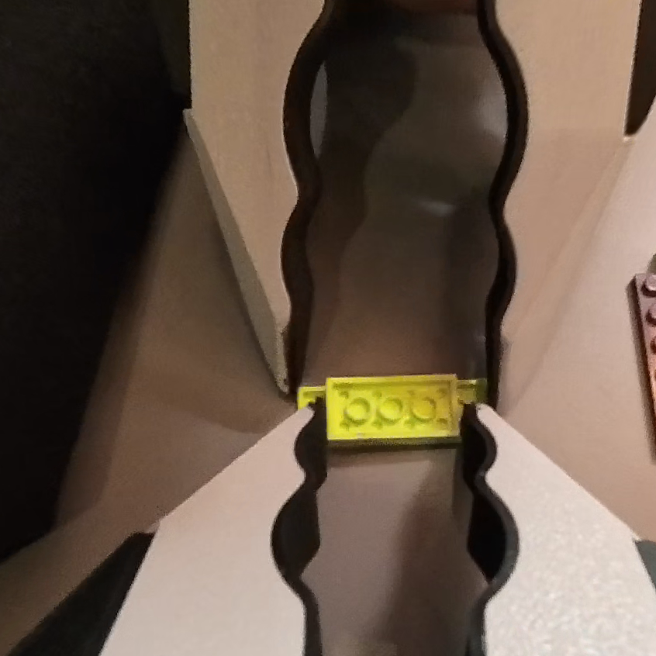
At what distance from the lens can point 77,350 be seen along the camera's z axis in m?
0.156

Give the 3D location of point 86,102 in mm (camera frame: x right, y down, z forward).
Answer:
(-53, -48, 164)

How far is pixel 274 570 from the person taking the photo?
3.26 inches

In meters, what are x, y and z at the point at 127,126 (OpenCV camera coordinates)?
(-0.048, -0.046, 0.177)

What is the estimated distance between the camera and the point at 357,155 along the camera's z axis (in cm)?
19.4

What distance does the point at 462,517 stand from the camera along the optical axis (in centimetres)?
14.3

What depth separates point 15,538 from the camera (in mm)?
142

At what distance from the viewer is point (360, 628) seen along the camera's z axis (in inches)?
5.32

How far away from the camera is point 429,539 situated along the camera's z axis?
142 millimetres

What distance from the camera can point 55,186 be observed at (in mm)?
157

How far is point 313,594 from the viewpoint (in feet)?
0.461

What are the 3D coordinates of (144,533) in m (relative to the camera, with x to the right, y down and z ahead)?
(-0.027, 0.031, 0.092)
